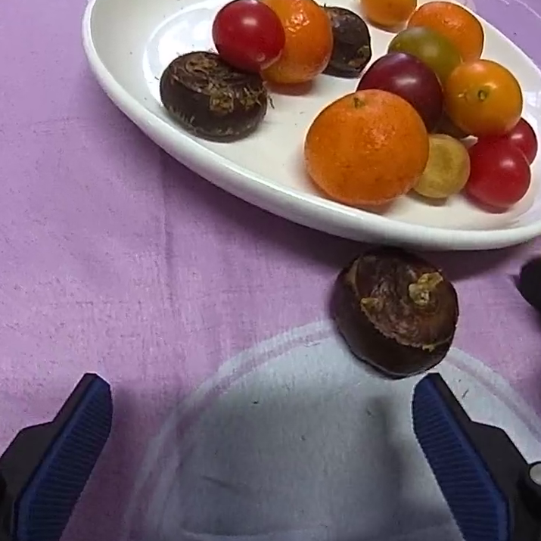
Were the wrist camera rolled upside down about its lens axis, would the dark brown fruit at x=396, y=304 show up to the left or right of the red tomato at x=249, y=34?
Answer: left
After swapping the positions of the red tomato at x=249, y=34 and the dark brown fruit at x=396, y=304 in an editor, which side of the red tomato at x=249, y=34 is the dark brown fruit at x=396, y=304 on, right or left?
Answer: left
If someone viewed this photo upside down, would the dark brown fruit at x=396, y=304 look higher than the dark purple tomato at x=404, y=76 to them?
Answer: yes
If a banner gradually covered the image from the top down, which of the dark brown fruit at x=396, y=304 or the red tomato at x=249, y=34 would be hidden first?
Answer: the red tomato
